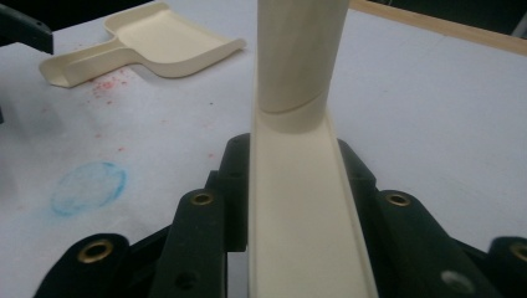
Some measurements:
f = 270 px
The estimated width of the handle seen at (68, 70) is 3.1 centimeters.
